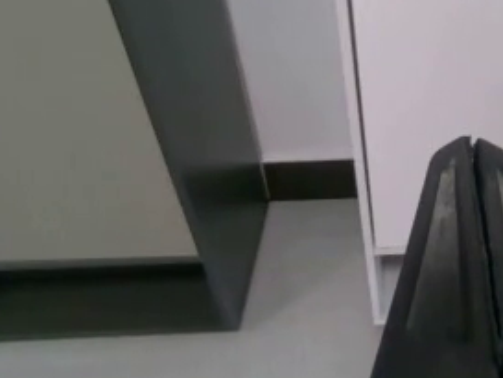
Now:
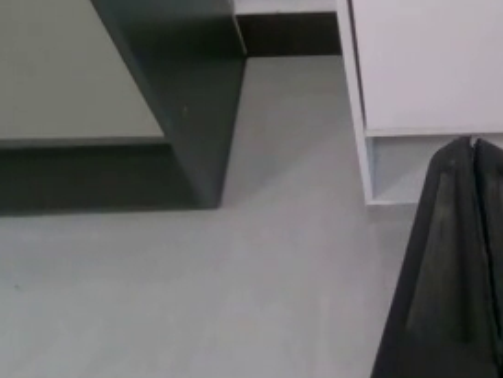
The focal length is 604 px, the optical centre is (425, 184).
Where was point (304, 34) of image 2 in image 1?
[322, 180]
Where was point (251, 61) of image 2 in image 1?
[273, 205]
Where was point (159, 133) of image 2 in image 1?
[194, 252]
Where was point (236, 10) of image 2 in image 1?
[263, 158]
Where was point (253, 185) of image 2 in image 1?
[270, 310]
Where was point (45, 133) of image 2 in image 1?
[94, 254]
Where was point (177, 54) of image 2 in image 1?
[214, 188]
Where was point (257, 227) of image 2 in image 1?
[272, 348]
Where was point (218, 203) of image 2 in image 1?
[239, 326]
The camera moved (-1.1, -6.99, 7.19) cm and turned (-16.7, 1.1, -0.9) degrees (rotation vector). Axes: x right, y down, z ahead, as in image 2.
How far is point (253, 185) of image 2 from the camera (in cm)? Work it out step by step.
Same point in image 1: (270, 310)
Lens distortion: small
With the camera's turn undone = (270, 310) rotated by (16.7, -1.1, 0.9) degrees = (260, 130)
Shift in y = 130 − 185 = -55 px
Pixels from centre = 130 − 184 = -54 px
Depth = (focal length × move down − pixels from centre × move ahead) / shift = (604 × (-6.99) − (-54) × 7.19) / (-55) = (-4221.96 − (-388.26)) / (-55) = -3833.7 / (-55) = 69.7 cm
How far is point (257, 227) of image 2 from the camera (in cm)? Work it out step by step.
Same point in image 1: (272, 348)
Lens distortion: small
With the camera's turn undone = (272, 348) rotated by (16.7, -1.1, 0.9) degrees = (264, 166)
Shift in y = 166 − 227 = -61 px
Pixels from centre = 166 − 184 = -18 px
Depth = (focal length × move down − pixels from centre × move ahead) / shift = (604 × (-6.99) − (-18) × 7.19) / (-61) = (-4221.96 − (-129.42)) / (-61) = -4092.54 / (-61) = 67.1 cm
